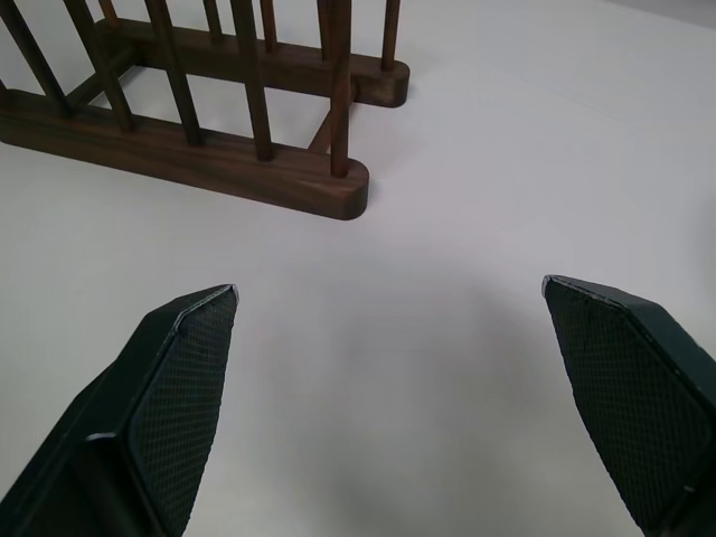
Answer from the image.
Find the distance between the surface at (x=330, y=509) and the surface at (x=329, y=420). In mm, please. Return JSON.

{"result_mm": 27}

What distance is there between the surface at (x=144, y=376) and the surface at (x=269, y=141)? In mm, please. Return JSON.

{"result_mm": 162}

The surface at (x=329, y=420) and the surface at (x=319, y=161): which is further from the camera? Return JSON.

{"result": "surface at (x=319, y=161)"}

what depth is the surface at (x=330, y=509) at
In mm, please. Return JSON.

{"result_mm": 133}

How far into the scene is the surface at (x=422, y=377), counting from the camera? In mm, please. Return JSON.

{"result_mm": 159}

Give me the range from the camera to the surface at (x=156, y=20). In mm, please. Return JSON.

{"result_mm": 179}

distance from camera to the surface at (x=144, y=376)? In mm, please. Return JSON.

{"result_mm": 63}

